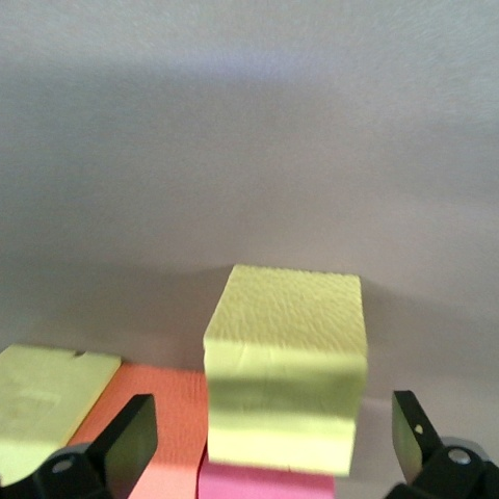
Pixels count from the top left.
Horizontal side of the fingertips where the pink block at (219,480) appears: left
Sliding the pink block at (219,480) over to the yellow block at (286,337) would move it in the image in this vertical direction: up.
